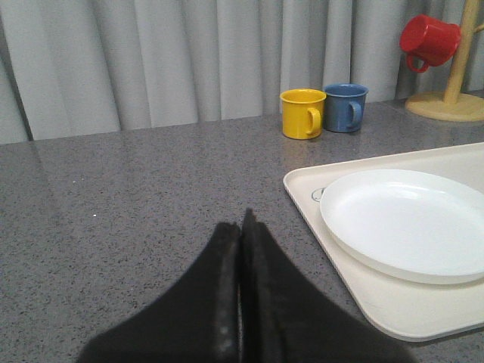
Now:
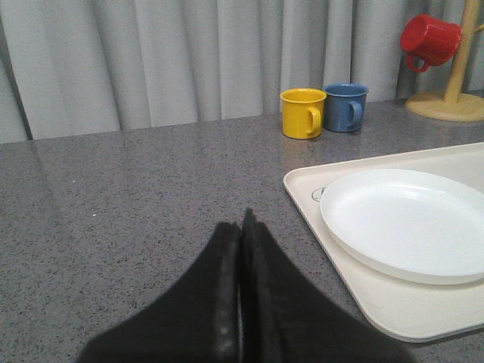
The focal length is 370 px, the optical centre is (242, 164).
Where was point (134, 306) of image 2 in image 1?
[134, 306]
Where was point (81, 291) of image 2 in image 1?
[81, 291]
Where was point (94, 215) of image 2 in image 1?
[94, 215]
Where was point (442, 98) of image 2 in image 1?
[442, 98]
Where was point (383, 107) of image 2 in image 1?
[382, 107]
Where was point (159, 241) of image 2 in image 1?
[159, 241]
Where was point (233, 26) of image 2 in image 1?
[233, 27]
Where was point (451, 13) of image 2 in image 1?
[451, 13]
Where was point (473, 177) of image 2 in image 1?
[472, 177]
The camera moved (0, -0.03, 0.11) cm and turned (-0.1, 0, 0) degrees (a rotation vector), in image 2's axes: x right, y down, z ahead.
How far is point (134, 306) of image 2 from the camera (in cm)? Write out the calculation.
In image 1: (134, 306)
Lens distortion: small
Without the rotation = (134, 306) rotated by (0.1, 0, 0) degrees = (134, 305)
Shift in y = 305 - 306 = -1 px, too small to triangulate
Depth ~ 32.5 cm
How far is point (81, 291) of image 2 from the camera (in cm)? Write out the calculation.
In image 1: (81, 291)
Lens distortion: small
Without the rotation = (81, 291) rotated by (0.1, 0, 0) degrees = (81, 290)
Shift in y = 290 - 291 = -1 px, too small to triangulate
Depth ~ 34.5 cm
